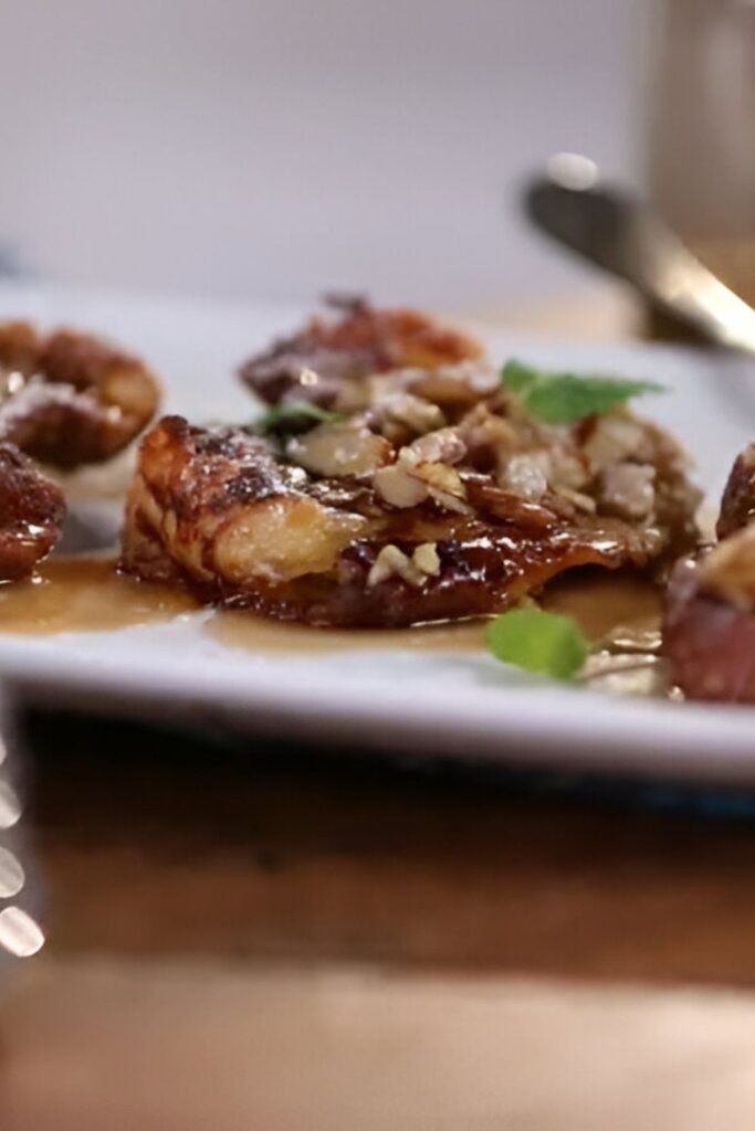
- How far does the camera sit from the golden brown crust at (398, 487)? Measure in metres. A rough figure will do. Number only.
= 0.33
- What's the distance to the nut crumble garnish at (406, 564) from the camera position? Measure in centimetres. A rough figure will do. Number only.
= 32
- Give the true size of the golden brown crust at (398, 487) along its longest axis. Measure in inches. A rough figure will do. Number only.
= 3
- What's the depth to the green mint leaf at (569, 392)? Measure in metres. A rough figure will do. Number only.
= 0.36
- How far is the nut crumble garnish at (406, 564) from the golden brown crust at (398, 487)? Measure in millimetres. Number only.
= 15
